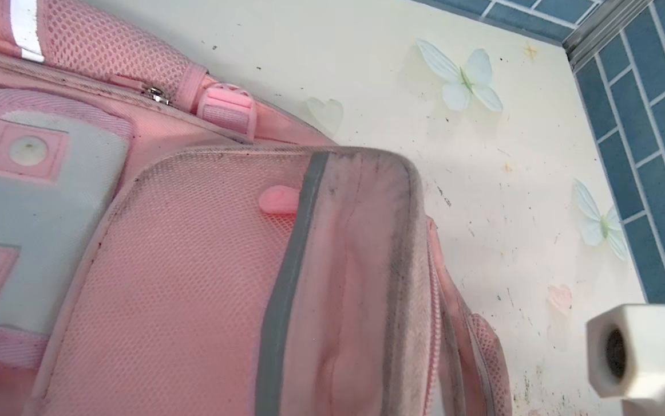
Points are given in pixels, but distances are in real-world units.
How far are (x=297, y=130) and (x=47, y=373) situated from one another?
0.206 metres

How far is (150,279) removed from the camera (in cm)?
19.4

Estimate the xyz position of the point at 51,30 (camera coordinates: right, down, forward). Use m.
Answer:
(-0.151, -0.087, 0.265)

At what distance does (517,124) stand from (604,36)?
249mm

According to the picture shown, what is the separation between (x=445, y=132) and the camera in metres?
0.413

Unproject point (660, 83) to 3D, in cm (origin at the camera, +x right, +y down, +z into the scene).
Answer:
(44.1, -15.6, 49.2)

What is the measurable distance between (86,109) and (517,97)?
43.7cm

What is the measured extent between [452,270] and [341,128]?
15.8cm

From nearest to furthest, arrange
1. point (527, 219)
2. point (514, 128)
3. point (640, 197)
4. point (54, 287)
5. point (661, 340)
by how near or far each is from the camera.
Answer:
1. point (661, 340)
2. point (54, 287)
3. point (527, 219)
4. point (514, 128)
5. point (640, 197)

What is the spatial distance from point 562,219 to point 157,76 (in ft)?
1.356

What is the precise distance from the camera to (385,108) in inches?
15.65

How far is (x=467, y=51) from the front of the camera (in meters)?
0.479

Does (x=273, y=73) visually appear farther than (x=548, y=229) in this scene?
No

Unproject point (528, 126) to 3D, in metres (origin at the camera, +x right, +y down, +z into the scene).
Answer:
(0.243, -0.092, 0.468)

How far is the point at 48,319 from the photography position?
0.186 metres

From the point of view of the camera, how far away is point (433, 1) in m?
0.521

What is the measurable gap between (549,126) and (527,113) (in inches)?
1.50

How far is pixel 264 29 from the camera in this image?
385 millimetres

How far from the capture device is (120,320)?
0.181m

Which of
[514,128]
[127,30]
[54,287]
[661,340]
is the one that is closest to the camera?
[661,340]

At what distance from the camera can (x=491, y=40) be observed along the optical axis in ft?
1.659

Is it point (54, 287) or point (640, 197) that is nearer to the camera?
point (54, 287)

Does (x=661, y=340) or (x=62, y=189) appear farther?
(x=62, y=189)
